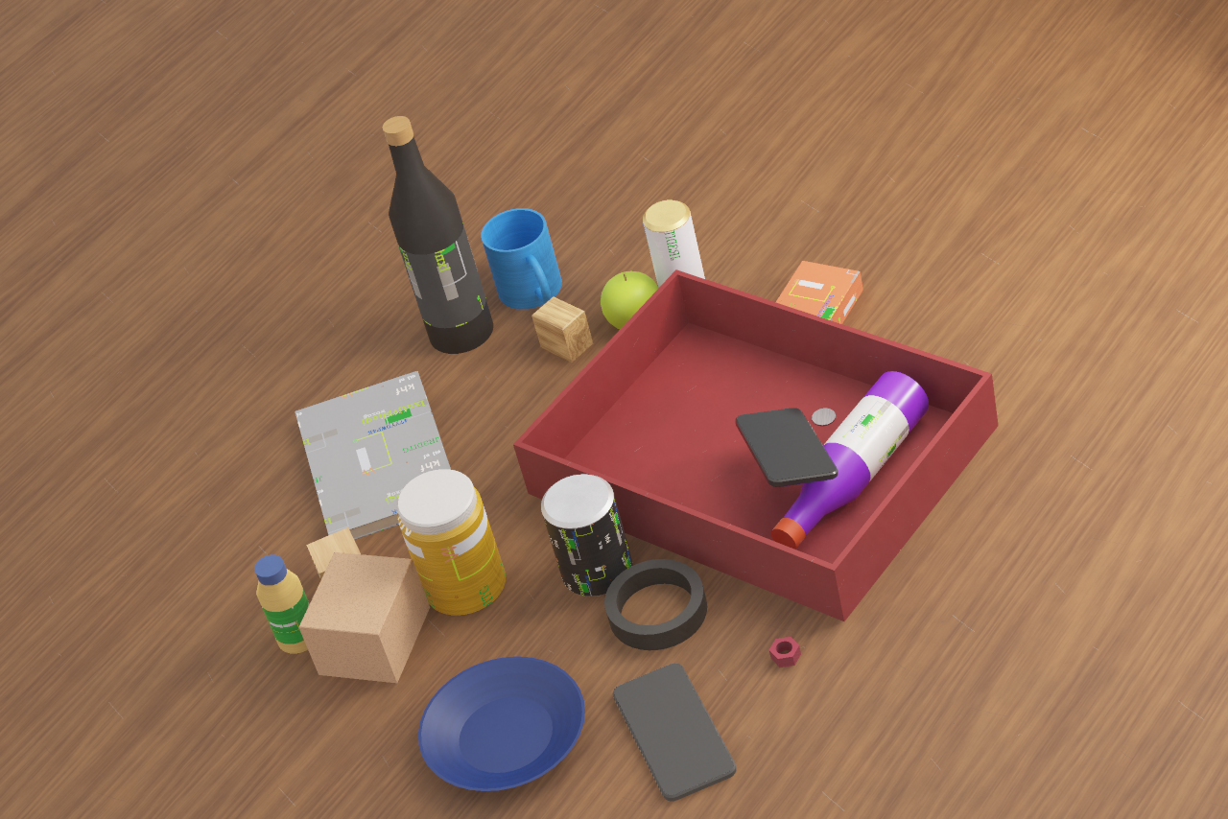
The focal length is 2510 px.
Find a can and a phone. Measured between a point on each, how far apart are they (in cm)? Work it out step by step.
Can: at (585, 533), depth: about 248.2 cm
Phone: at (673, 732), depth: about 239.3 cm
Difference in the image plane: about 20.3 cm
Depth difference = 248.2 - 239.3 = 8.9 cm
Total distance = sqrt(difference in the image plane^2 + depth difference^2) = sqrt(20.3^2 + 8.9^2) = 22.2 cm
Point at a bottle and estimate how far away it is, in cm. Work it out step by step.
Location: (435, 248)
Opposite edges: (398, 244), (462, 224)
Size in pixels = sqrt((462 - 398)^2 + (244 - 224)^2) = 67 px
Actual size: about 7.4 cm
Depth = focal length * actual size / size in pixels = 2510 * 7.4 / 67 = 277.2 cm
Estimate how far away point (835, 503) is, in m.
2.532
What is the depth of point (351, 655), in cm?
250.3
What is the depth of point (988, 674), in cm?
238.0
